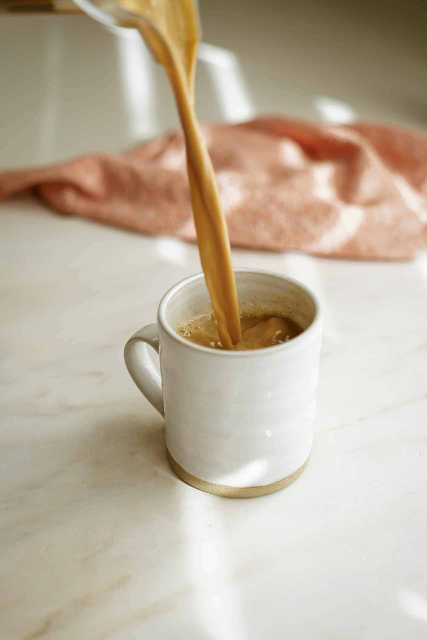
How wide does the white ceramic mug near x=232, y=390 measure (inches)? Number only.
3.4

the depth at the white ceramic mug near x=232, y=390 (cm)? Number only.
47.5

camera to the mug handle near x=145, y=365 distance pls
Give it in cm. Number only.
54.6

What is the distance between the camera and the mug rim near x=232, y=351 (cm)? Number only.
46.7

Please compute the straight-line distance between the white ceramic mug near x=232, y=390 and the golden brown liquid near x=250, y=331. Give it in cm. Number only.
7.3

